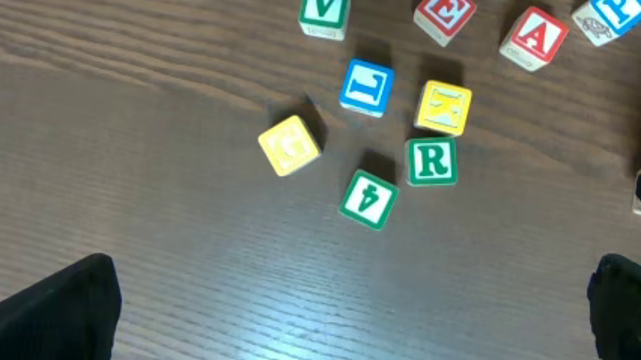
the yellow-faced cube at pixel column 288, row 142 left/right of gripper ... left
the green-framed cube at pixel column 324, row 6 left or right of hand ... left
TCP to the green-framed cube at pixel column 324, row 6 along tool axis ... 25.3 centimetres
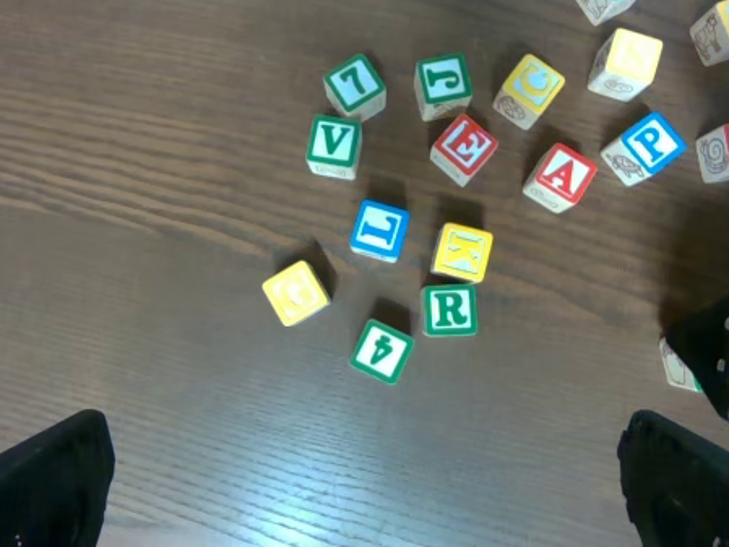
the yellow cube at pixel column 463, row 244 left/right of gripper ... right
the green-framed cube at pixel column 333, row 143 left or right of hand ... left
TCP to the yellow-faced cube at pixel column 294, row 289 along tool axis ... 20.6 centimetres
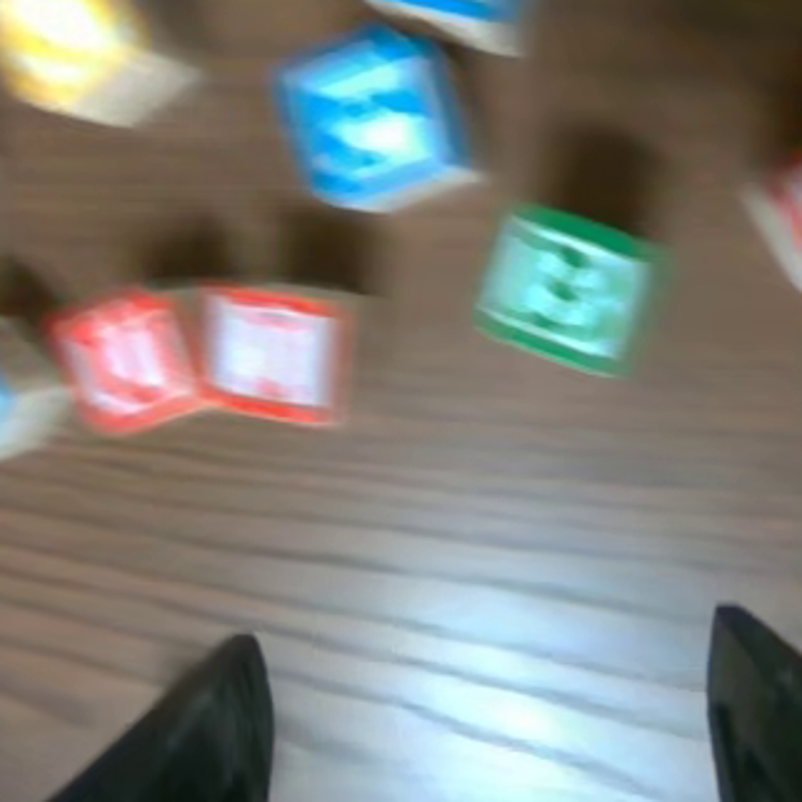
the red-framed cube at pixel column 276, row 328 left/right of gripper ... left
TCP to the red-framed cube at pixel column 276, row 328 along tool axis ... 10.6 centimetres
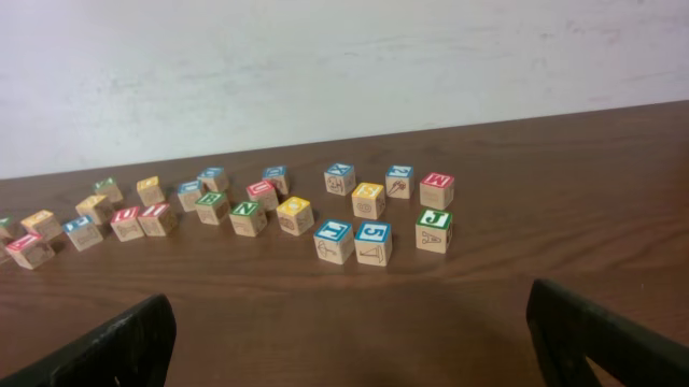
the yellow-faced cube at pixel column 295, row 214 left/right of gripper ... left
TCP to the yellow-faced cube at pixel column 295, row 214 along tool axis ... 26.8 centimetres
